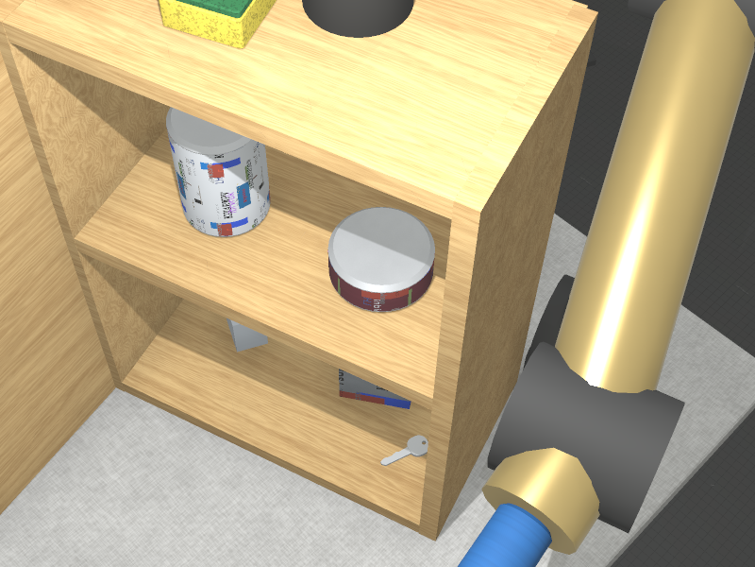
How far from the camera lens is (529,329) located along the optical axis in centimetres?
120.8

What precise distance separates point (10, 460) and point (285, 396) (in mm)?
264

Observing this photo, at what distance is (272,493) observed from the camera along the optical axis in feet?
3.596

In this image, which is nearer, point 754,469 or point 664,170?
point 664,170

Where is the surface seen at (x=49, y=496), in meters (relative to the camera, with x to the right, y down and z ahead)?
(-0.312, 0.202, 1.091)

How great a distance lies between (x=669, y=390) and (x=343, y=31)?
0.590 metres

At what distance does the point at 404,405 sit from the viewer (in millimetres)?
1127

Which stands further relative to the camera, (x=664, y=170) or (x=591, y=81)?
(x=591, y=81)

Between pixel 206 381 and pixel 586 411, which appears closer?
pixel 586 411

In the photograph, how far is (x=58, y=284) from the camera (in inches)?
38.59

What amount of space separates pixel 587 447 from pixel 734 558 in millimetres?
1233

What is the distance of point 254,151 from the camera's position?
89.0 centimetres

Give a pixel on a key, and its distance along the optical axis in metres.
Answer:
(411, 449), 1.102 metres

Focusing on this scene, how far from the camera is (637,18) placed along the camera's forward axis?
8.354 ft

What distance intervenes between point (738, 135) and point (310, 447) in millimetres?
1548

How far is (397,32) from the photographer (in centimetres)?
76.0

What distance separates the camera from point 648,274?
0.740 m

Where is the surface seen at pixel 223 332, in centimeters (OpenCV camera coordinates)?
(-15.9, 5.0, 118.0)
